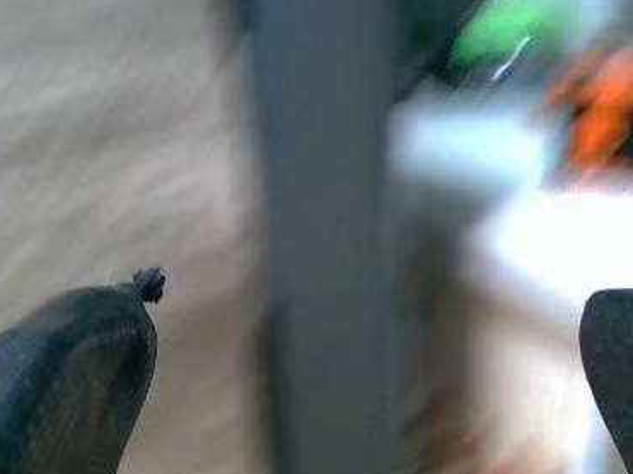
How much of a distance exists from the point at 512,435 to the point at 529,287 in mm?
120

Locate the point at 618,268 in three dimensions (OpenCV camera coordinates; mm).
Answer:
(179, 19, 412)

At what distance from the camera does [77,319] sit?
0.080 m

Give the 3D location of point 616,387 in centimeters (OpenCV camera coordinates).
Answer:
(4.0, 2.0, 9.2)

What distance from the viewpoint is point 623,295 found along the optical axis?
0.302ft

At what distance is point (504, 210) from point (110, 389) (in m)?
0.460

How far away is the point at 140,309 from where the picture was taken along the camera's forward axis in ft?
0.317

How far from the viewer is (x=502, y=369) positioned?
0.487 m

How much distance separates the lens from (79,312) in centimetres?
8.1

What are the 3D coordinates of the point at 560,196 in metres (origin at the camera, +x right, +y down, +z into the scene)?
(0.187, -0.031, 0.534)

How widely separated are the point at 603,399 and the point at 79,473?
0.069 meters

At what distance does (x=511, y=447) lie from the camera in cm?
49.3

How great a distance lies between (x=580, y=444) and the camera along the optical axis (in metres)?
0.445

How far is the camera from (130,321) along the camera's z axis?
9.1 centimetres

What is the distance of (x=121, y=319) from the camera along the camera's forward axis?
3.45 inches
